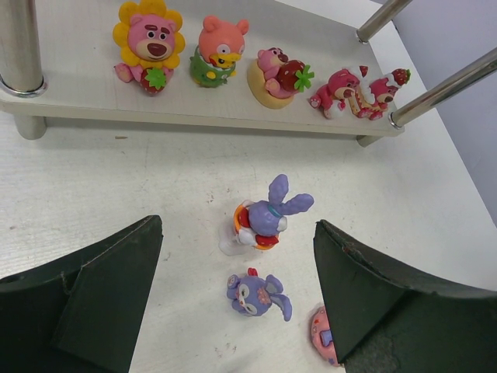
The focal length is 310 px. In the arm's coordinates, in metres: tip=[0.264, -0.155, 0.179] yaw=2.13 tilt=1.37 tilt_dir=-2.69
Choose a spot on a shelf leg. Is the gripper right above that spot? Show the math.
Shelf leg: pixel (32, 127)
Going straight down, the gripper lands at: (155, 277)
Gap right in the picture: about -0.125 m
Gap up in the picture: about 0.105 m
Picture right, in the arm's axes = (cos(yaw), sin(yaw)) = (cos(2.13), sin(2.13)) = (-0.531, 0.848)
Picture up, in the arm's axes = (-sin(yaw), cos(yaw)) = (-0.848, -0.531)
Move = gap right * picture right + gap up * picture up = -0.125 * (-0.531, 0.848) + 0.105 * (-0.848, -0.531) = (-0.023, -0.162) m
Target = tip + move = (0.264, -0.155) + (-0.023, -0.162) = (0.241, -0.317) m
Length of the move = sqrt((-0.023)^2 + (-0.162)^2) = 0.164 m
Lined up (within 0.02 m)? 0.164 >= 0.02, so no
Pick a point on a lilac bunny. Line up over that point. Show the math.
Lilac bunny: pixel (266, 214)
Going straight down, the gripper lands at: (155, 277)
Gap right in the picture: about 0.073 m
Gap up in the picture: about 0.051 m
Picture right, in the arm's axes = (cos(yaw), sin(yaw)) = (cos(2.13), sin(2.13)) = (-0.531, 0.848)
Picture up, in the arm's axes = (-sin(yaw), cos(yaw)) = (-0.848, -0.531)
Move = gap right * picture right + gap up * picture up = 0.073 * (-0.531, 0.848) + 0.051 * (-0.848, -0.531) = (-0.082, 0.035) m
Target = tip + move = (0.264, -0.155) + (-0.082, 0.035) = (0.182, -0.120) m
Length of the move = sqrt((-0.082)^2 + 0.035^2) = 0.089 m
Already lined up (within 0.02 m)? 0.089 >= 0.02, so no
